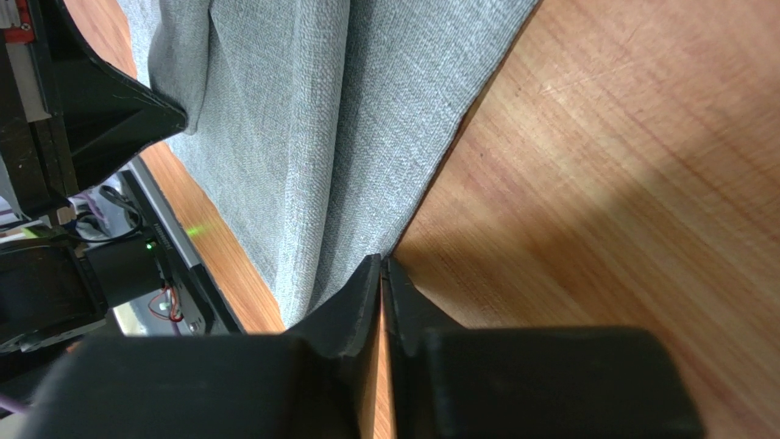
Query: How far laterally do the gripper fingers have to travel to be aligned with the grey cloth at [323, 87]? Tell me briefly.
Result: Estimate: 0.7 in left.
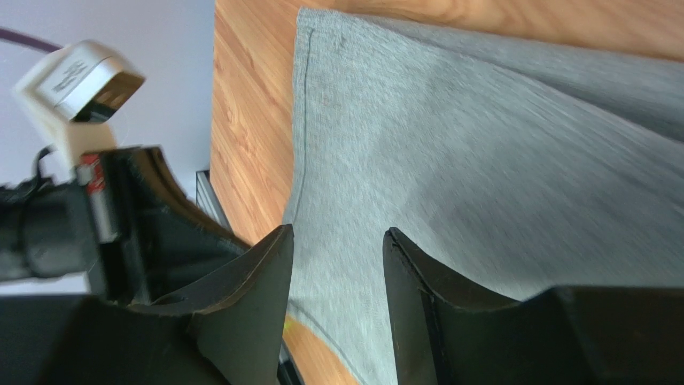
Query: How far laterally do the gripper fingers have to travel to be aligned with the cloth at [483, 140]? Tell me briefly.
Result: Estimate: 2.3 in right.
